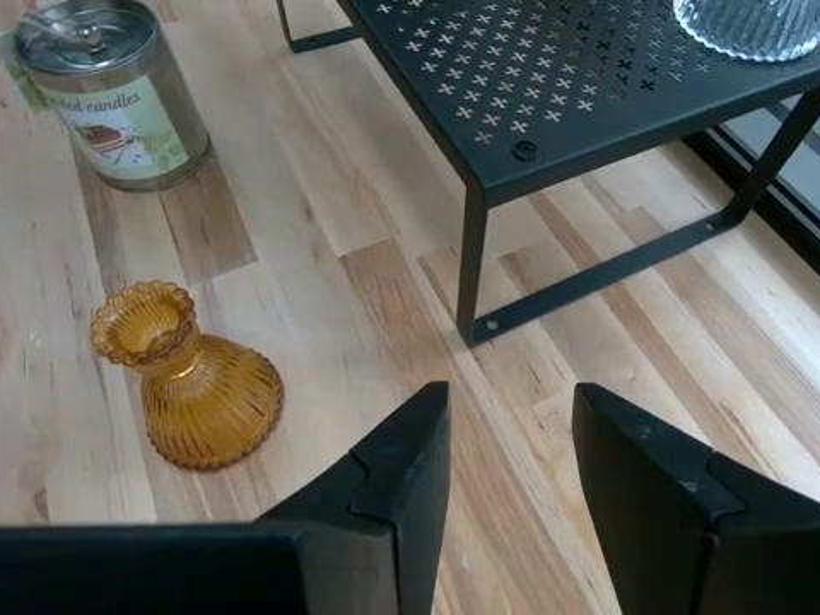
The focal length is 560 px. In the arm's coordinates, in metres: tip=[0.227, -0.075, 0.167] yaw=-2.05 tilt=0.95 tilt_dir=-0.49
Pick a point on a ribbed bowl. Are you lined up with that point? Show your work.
Ribbed bowl: pixel (762, 31)
Going straight down, the gripper lands at: (487, 563)
Error right in the image ≈ 0.122 m
Error up in the image ≈ 0.196 m
Image right, in the arm's axes = (cos(yaw), sin(yaw)) = (cos(-2.05), sin(-2.05)) = (-0.461, -0.887)
Image up, in the arm's axes = (-sin(yaw), cos(yaw)) = (0.887, -0.461)
Move = error right × image right + error up × image up = 0.122 × (-0.461, -0.887) + 0.196 × (0.887, -0.461) = (0.118, -0.199) m
Target = tip + move = (0.227, -0.075) + (0.118, -0.199) = (0.345, -0.274) m
Length of the move = √(0.118² + (-0.199)²) = 0.231 m
Lined up (within 0.02 m)? 0.231 ≥ 0.02, so no
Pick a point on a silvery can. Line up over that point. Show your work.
Silvery can: pixel (94, 57)
Going straight down, the gripper lands at: (487, 563)
Error right in the image ≈ -0.215 m
Error up in the image ≈ 0.235 m
Image right, in the arm's axes = (cos(yaw), sin(yaw)) = (cos(-2.05), sin(-2.05)) = (-0.461, -0.887)
Image up, in the arm's axes = (-sin(yaw), cos(yaw)) = (0.887, -0.461)
Move = error right × image right + error up × image up = -0.215 × (-0.461, -0.887) + 0.235 × (0.887, -0.461) = (0.308, 0.082) m
Target = tip + move = (0.227, -0.075) + (0.308, 0.082) = (0.535, 0.007) m
Length of the move = √(0.308² + 0.082²) = 0.319 m
Lined up before the move (within 0.02 m)? 0.319 ≥ 0.02, so no
